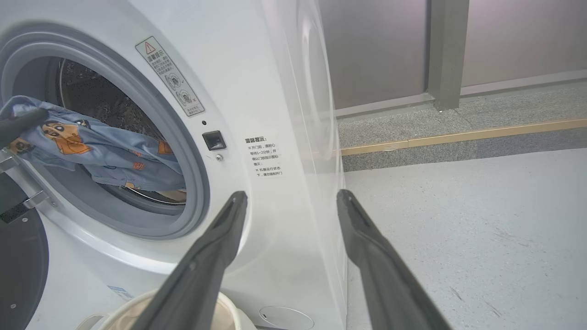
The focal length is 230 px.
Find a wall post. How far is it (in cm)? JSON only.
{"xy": [447, 51], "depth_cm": 89.5}
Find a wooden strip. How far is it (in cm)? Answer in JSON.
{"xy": [459, 136], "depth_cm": 83.2}
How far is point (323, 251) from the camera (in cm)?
30.9
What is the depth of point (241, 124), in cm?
22.4
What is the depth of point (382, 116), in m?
1.084
